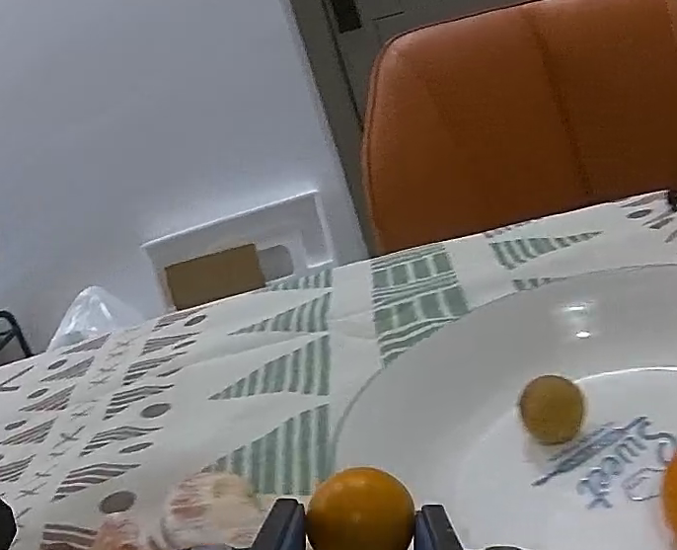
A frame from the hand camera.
[request] Which is the far one, the surface at (121,158) or the surface at (251,318)?
[reply] The surface at (121,158) is further away.
[request] Which is the far one, the surface at (378,465) or the surface at (84,124)?
[reply] The surface at (84,124) is further away.
[request] Which is the far one, the surface at (132,289) or the surface at (491,251)?
[reply] The surface at (132,289) is further away.
